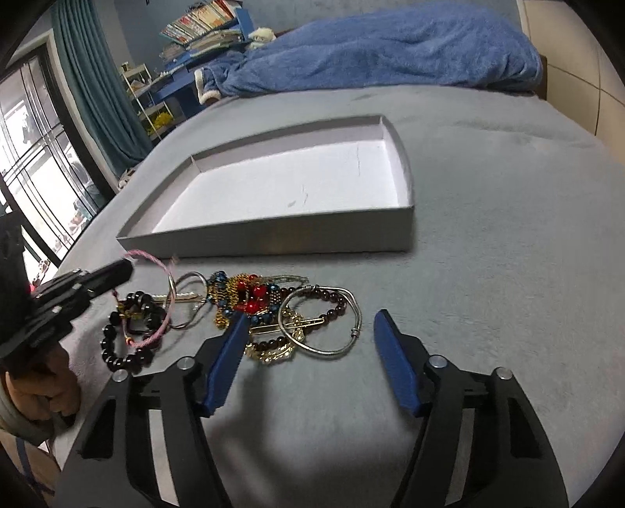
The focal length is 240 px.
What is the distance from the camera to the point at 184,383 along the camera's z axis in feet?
0.201

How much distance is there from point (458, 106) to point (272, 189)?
427mm

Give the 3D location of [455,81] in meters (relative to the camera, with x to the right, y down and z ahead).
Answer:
(0.462, -0.552, 0.499)

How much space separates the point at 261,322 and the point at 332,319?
1.65 inches

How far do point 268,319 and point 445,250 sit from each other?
4.87 inches

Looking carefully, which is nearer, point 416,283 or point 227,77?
point 416,283

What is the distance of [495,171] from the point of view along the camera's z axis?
0.188 metres

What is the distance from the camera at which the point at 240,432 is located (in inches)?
3.86

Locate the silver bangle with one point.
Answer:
(332, 324)

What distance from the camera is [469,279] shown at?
0.125 m

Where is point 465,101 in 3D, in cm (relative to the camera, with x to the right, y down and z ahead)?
(35.0, -34.9, 37.0)

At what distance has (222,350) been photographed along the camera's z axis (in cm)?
8.2

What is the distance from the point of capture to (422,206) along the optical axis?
0.178 m

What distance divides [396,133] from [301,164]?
114 millimetres

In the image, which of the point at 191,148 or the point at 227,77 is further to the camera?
the point at 227,77

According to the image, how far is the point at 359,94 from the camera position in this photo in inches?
19.25

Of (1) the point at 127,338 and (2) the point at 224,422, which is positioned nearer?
(2) the point at 224,422

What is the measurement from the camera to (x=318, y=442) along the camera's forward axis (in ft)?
0.291
